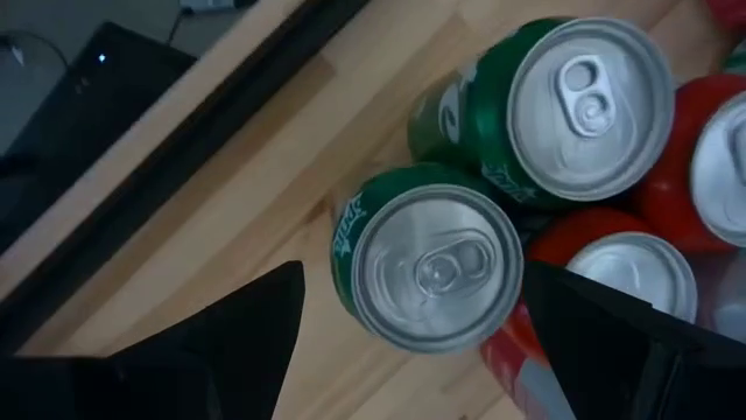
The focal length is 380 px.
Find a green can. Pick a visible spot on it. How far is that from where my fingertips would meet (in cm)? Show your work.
Where the fingertips would meet: at (410, 279), depth ≈ 11.0 cm
Green can: at (426, 257), depth ≈ 11.5 cm
Ahead = object depth − fingertip depth = 11.5 − 11.0 = 0.5 cm
Right of the fingertips ≈ 0.5 cm
Down from the fingertips ≈ -0.6 cm
Total distance = √(ahead² + right² + down²) = √(0.5² + 0.5² + (-0.6)²) = 0.9 cm
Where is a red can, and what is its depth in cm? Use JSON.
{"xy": [612, 274], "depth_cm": 12.3}
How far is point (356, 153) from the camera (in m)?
0.227
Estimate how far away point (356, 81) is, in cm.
22.1
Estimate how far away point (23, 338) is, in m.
0.216
